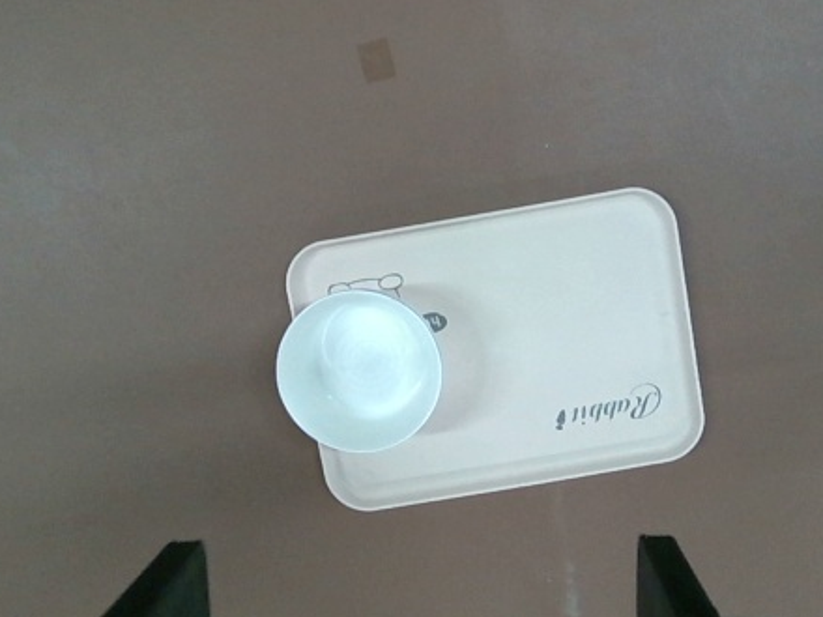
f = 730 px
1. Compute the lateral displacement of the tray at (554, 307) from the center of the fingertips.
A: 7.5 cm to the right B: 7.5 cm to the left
A: 7.5 cm to the right
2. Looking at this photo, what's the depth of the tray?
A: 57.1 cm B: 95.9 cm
A: 57.1 cm
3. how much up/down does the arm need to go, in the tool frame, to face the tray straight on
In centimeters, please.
0.3 cm up
